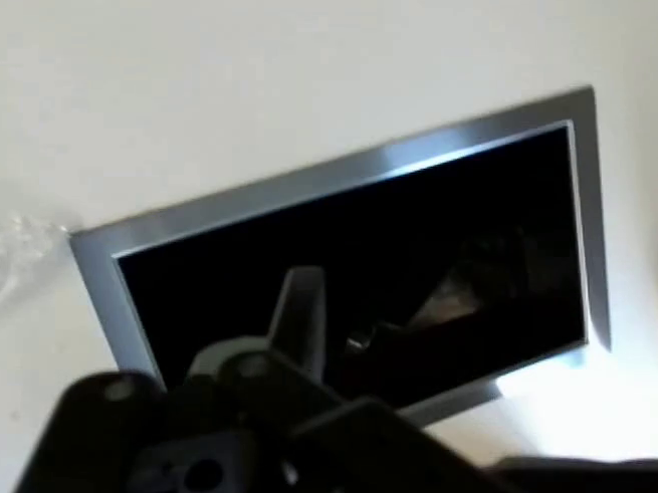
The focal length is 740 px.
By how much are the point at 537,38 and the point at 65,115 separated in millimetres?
240

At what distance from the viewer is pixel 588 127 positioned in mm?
409

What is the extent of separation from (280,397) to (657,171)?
1.281ft

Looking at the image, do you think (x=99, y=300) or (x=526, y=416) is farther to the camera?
(x=526, y=416)

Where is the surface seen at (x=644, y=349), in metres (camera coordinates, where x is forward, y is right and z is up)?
(0.487, 0.213, -0.070)

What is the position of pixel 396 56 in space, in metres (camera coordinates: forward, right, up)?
(0.369, 0.034, 0.096)

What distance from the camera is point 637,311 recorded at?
0.472m

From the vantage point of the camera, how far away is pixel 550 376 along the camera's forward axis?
1.556 feet

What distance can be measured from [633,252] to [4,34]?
0.367m

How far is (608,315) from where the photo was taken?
467 millimetres

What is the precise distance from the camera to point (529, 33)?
381mm

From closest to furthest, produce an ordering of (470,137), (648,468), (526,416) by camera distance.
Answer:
(648,468) → (470,137) → (526,416)

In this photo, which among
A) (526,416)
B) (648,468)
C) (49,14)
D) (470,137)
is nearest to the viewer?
(648,468)

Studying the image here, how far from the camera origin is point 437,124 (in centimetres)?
38.8

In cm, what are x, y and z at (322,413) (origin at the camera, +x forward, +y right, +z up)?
(10.1, -0.1, -2.3)

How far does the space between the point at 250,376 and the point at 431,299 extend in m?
0.324

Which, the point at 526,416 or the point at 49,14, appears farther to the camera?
the point at 526,416

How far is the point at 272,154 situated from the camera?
1.226 ft

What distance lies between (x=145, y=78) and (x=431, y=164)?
153 millimetres

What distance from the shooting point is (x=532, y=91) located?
1.294 ft

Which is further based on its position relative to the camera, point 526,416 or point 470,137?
point 526,416

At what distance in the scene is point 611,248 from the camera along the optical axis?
1.467ft

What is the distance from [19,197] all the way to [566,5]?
0.951 feet
